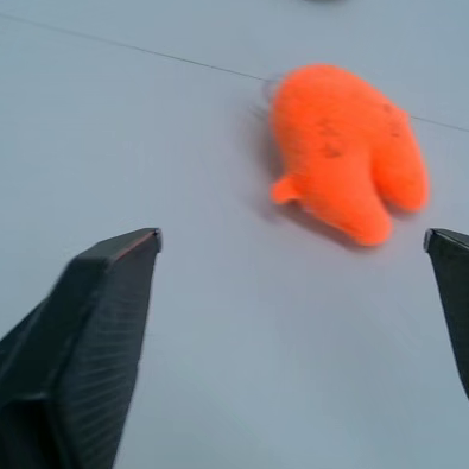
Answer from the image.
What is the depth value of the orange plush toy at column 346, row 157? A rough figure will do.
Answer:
Approximately 23 cm
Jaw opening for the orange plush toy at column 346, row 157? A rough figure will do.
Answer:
Approximately 10 cm
